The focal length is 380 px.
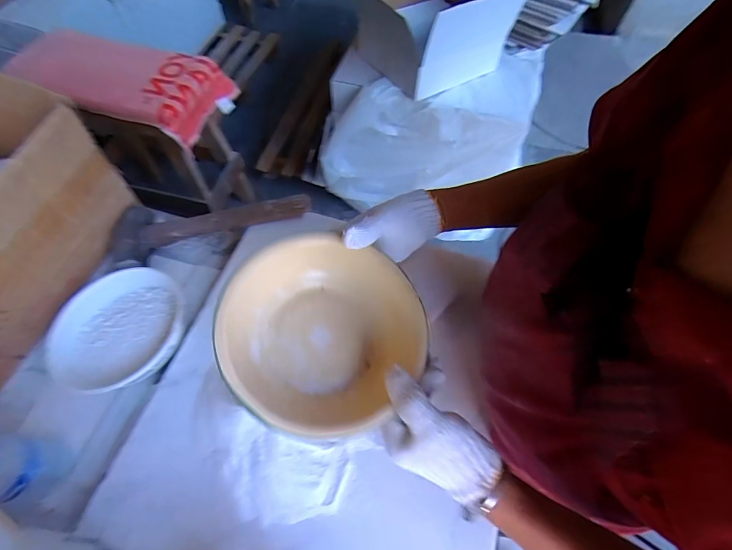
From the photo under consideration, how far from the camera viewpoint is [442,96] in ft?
4.664

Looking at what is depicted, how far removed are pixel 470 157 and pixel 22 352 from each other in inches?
53.39

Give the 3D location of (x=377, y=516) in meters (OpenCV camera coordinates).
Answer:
(0.013, 0.264, 0.415)

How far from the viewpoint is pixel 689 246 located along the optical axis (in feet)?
0.627

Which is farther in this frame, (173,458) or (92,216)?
(92,216)

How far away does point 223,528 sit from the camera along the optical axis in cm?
40.0

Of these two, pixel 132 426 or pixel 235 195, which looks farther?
pixel 235 195

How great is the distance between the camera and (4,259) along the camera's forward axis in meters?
0.447

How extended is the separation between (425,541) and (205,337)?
0.360m

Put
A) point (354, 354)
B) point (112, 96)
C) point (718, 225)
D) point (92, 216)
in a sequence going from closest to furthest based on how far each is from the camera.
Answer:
point (718, 225), point (354, 354), point (92, 216), point (112, 96)

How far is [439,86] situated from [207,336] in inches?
49.68

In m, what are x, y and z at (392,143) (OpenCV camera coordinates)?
(0.109, -0.539, 1.555)

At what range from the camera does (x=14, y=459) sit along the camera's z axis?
0.392 m

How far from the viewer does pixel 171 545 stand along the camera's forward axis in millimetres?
394

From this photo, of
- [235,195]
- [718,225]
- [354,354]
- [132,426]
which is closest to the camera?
[718,225]

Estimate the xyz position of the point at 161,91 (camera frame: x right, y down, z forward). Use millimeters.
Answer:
(-649, -583, 1205)

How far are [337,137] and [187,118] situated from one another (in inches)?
21.04

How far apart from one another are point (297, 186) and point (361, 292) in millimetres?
1709

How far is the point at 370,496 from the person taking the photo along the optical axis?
0.423 meters

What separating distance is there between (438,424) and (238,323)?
208 mm

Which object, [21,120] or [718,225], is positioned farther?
[21,120]

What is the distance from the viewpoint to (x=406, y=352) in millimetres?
386

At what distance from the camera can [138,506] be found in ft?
1.335
